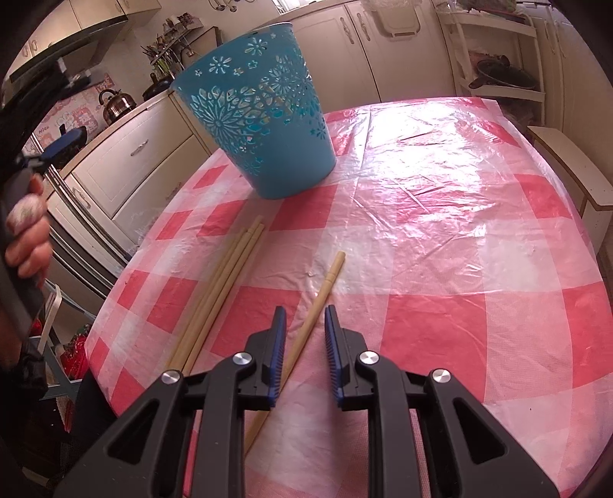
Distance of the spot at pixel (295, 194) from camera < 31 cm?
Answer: Yes.
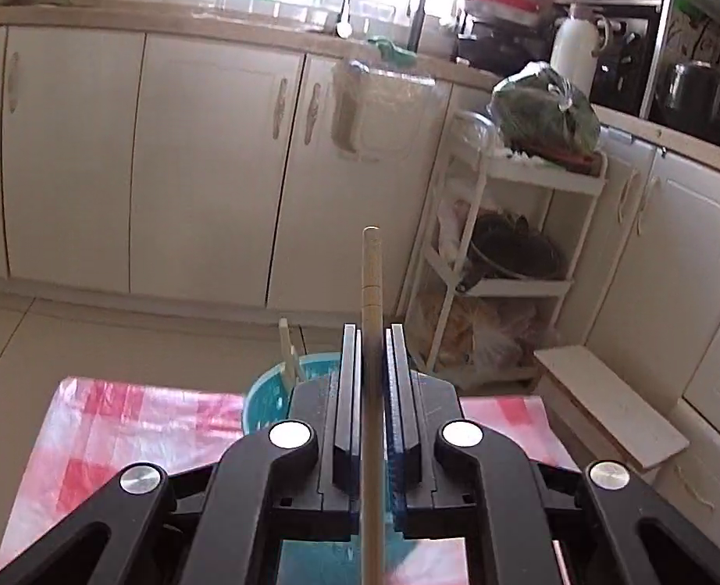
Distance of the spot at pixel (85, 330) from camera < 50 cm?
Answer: No.
